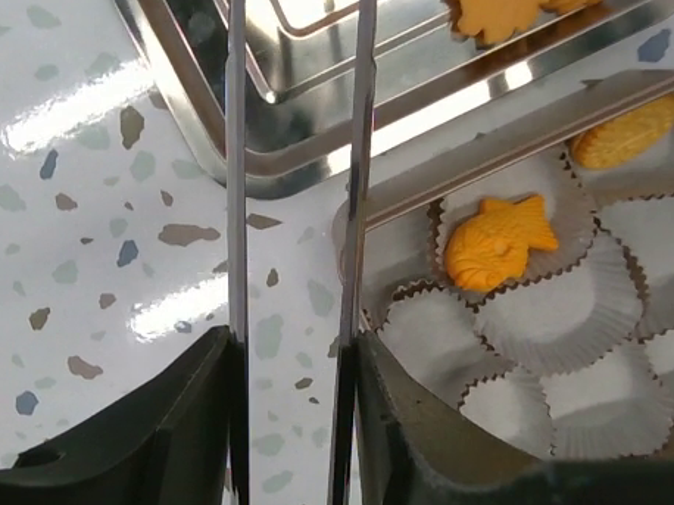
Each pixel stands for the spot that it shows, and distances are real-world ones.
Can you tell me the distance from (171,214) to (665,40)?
0.853 feet

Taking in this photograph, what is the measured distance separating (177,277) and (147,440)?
0.23 metres

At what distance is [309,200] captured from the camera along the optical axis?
0.29 meters

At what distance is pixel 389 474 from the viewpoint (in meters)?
0.08

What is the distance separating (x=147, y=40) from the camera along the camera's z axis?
25.6 centimetres

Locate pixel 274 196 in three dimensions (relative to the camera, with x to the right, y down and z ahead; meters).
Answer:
(-0.031, -0.027, 0.281)

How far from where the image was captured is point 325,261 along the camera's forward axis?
30.3 centimetres

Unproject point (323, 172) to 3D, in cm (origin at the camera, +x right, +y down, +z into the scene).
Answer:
(-0.7, -3.9, 28.0)

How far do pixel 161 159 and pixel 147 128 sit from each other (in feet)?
0.05

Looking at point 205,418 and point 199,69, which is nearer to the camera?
point 205,418

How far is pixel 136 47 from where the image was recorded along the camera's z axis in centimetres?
26.7

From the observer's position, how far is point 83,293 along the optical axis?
0.30 metres

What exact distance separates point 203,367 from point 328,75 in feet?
0.65

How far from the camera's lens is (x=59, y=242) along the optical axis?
0.958ft

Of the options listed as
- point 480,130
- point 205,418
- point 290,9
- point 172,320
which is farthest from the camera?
point 172,320

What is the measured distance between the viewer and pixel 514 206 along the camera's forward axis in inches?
11.23

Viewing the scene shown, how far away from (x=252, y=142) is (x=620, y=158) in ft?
0.59

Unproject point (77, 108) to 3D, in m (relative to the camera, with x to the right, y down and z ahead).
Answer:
(-0.126, -0.070, 0.273)

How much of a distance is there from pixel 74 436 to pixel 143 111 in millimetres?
225

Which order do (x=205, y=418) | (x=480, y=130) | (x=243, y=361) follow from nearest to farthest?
(x=205, y=418), (x=243, y=361), (x=480, y=130)

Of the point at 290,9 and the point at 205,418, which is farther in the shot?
the point at 290,9

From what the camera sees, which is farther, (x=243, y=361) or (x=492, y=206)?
(x=492, y=206)

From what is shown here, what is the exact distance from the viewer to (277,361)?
1.046 ft
